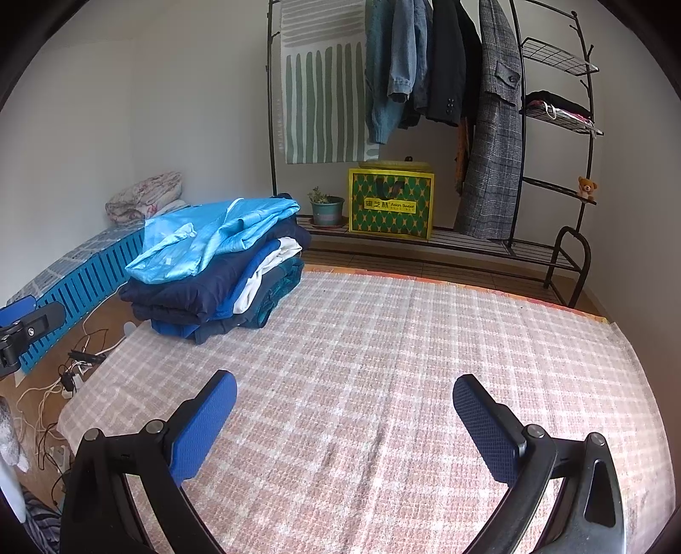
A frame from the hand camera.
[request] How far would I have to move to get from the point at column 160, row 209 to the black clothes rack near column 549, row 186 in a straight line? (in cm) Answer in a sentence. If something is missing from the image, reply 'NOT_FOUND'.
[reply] From the point at column 160, row 209 to the black clothes rack near column 549, row 186 it is 237.6 centimeters.
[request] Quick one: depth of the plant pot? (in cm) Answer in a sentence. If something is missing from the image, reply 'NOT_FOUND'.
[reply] The z-distance from the camera to the plant pot is 111.6 centimeters.
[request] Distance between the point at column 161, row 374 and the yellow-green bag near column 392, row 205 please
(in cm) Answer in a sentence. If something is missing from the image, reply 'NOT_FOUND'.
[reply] The segment joining the point at column 161, row 374 and the yellow-green bag near column 392, row 205 has a length of 92.8 centimeters.
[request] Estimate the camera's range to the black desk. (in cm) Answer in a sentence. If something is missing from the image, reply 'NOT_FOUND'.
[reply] NOT_FOUND
